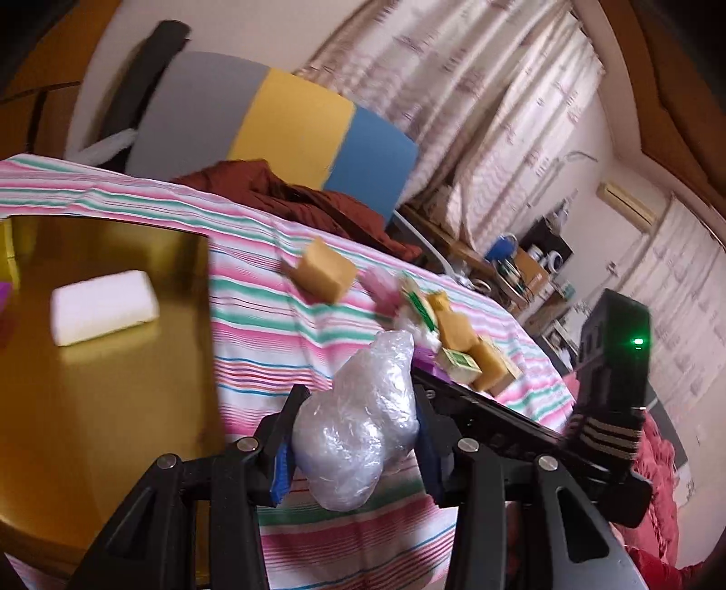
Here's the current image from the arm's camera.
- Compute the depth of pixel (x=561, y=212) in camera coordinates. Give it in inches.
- Close to 61.7in.
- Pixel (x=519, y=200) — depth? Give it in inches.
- I'd say 63.6in.
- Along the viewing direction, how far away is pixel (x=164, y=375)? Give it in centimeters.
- 16.7cm or so.
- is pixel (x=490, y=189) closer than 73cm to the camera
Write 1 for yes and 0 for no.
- 0
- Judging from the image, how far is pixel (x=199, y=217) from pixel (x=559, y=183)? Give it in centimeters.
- I get 262.0cm.
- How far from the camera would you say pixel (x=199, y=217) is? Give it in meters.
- It's about 0.338m away.
